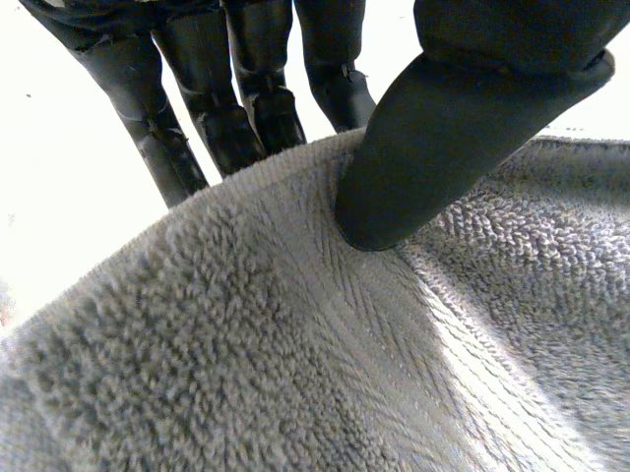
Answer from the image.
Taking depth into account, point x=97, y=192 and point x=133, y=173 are 5.9 cm apart.
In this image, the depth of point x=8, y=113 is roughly 54.8 cm.
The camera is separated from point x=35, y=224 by 57.1 cm.
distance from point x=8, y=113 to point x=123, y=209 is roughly 20.1 cm
